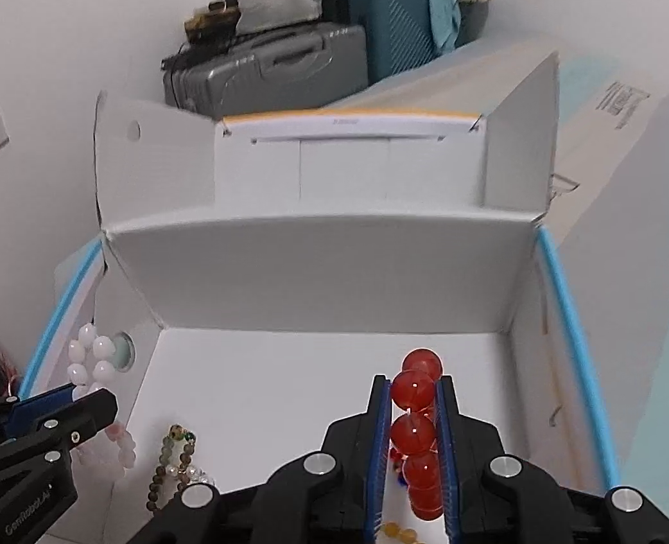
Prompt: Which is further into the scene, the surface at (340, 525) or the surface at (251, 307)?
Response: the surface at (251, 307)

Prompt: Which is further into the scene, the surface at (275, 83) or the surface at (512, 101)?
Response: the surface at (275, 83)

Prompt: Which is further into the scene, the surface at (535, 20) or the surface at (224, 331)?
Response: the surface at (535, 20)

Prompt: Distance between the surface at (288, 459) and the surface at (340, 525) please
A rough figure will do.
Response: 221 mm

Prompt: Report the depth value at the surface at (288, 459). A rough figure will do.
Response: 260 mm

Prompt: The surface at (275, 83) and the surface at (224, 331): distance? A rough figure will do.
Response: 594 mm

